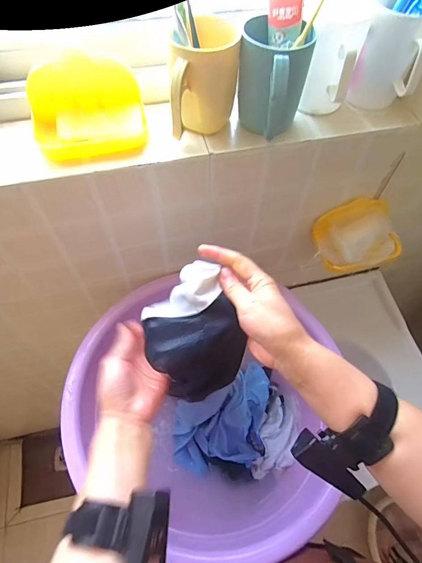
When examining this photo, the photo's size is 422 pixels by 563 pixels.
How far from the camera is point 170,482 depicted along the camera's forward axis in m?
0.568

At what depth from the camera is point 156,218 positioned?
51.3 centimetres

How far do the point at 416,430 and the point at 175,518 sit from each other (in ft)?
1.361

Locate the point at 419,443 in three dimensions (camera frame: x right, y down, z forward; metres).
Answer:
(0.177, 0.138, 0.297)

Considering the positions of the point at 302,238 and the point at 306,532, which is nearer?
the point at 306,532

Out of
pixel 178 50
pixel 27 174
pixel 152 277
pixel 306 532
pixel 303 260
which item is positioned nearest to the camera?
pixel 178 50

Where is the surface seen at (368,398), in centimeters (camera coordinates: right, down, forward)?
(14.4, 10.7, 31.9)

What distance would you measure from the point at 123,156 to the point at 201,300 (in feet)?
0.683

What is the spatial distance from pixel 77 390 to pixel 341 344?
0.543 meters

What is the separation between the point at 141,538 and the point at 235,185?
1.338 feet

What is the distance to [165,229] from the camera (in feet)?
1.758

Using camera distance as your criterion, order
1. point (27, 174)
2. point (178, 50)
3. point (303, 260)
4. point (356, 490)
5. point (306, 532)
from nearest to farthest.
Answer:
1. point (356, 490)
2. point (178, 50)
3. point (27, 174)
4. point (306, 532)
5. point (303, 260)

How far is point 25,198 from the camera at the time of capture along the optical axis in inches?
16.62

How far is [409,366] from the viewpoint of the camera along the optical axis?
71.9 cm

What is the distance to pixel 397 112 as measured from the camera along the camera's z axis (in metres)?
0.497

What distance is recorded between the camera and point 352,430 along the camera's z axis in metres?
0.319

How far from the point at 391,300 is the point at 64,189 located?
0.697 metres

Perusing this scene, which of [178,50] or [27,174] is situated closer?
[178,50]

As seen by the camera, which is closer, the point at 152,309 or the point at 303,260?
the point at 152,309

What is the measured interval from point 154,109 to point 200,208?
0.143 m

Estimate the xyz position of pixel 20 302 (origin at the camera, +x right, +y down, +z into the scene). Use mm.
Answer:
(-317, 35, 581)

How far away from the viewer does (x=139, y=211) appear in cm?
49.2

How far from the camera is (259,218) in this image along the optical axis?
557mm
